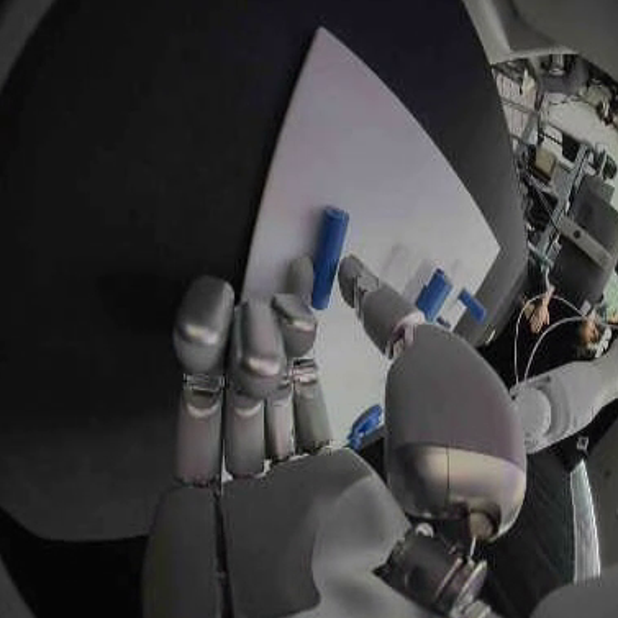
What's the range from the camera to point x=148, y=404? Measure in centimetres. It's about 13.5 cm away.
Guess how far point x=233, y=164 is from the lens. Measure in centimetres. Depth: 9.5 cm.
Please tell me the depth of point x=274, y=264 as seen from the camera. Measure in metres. Around 0.127 m.
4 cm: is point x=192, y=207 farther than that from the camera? yes
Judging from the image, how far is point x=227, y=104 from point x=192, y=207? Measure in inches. Somewhere around 1.6 in.
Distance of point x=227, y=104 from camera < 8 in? yes
